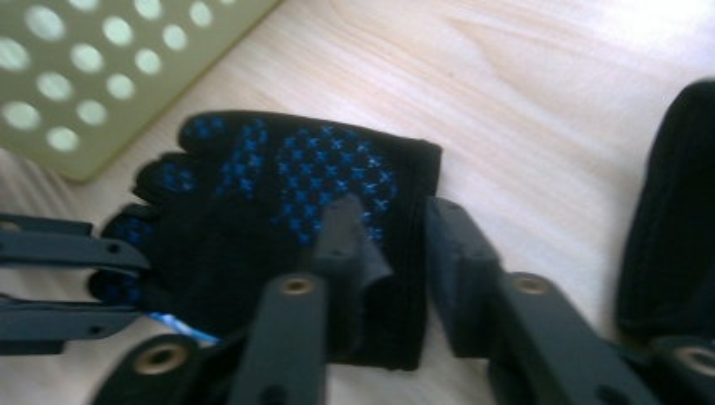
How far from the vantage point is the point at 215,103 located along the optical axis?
165mm

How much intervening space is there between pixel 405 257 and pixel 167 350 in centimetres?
5.4

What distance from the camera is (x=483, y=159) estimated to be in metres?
0.12

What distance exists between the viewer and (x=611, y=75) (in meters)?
0.13

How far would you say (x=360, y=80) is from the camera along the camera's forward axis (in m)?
0.15

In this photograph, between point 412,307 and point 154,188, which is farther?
point 154,188

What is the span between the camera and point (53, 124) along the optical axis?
0.14 m

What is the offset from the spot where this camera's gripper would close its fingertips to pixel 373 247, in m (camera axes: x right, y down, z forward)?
(-0.005, 0.005, -0.020)

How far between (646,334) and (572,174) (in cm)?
5.2

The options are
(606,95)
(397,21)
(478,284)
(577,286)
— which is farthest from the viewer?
(397,21)

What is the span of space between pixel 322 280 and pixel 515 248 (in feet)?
0.22

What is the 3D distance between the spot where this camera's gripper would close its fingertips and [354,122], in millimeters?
50

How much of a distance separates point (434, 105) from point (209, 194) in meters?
0.09

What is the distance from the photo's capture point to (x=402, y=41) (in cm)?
15.4

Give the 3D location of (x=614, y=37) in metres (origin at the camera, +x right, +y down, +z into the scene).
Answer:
(0.093, -0.059, 0.131)

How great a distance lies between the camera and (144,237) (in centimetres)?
11.7

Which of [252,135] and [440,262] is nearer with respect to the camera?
[440,262]

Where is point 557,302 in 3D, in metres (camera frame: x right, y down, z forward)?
(0.035, 0.017, 0.063)

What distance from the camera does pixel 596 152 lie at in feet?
0.38

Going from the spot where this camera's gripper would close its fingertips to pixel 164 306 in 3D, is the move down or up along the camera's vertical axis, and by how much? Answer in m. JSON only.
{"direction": "down", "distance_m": 0.022}

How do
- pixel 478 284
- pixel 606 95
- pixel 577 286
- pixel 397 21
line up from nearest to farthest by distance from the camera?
1. pixel 478 284
2. pixel 577 286
3. pixel 606 95
4. pixel 397 21

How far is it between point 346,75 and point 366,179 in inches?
2.82

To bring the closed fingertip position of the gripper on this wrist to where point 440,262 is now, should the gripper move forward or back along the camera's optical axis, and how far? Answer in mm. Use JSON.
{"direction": "back", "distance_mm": 34}

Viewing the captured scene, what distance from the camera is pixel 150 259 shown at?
0.12 metres

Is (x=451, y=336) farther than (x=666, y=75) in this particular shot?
No

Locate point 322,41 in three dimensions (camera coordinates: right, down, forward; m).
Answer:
(-0.015, -0.073, 0.165)

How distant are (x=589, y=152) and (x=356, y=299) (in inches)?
3.66
